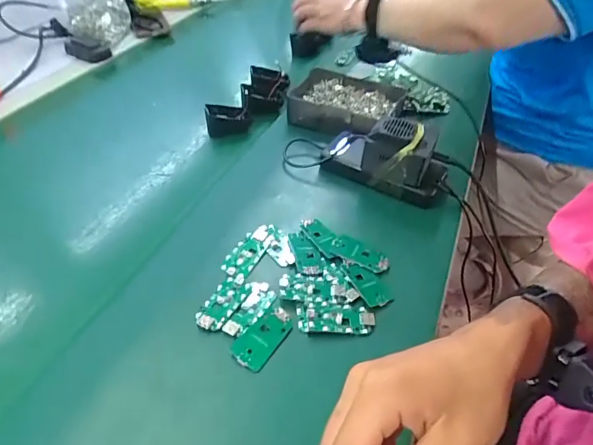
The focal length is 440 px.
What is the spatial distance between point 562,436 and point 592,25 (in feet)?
1.74

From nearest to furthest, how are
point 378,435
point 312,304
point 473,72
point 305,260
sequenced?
point 378,435
point 312,304
point 305,260
point 473,72

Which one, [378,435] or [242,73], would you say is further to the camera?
[242,73]

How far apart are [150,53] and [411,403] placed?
3.418 ft

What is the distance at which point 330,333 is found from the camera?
1.336 ft

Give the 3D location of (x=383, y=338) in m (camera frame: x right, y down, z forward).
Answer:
(0.082, 0.109, 0.412)

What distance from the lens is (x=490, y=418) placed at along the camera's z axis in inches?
8.99

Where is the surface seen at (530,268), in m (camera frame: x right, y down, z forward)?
(0.429, 0.085, 0.801)

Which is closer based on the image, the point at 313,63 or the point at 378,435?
the point at 378,435

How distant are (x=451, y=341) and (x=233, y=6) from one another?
3.749ft

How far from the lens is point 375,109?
0.66 meters

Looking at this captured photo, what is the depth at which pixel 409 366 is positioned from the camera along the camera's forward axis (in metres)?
0.23

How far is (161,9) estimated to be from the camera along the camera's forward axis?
112.2 cm

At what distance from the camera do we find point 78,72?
0.88 meters

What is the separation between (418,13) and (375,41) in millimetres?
115

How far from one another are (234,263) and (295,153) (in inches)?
8.38

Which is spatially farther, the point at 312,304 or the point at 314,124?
the point at 314,124

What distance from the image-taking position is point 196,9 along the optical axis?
44.27 inches

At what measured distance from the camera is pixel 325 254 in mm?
472

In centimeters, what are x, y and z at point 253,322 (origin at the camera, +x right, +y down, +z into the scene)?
(-4.1, 9.4, 41.1)

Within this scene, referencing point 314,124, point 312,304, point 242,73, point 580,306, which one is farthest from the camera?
point 242,73

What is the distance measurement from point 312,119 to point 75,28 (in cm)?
63.5

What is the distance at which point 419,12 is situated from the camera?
0.73 metres
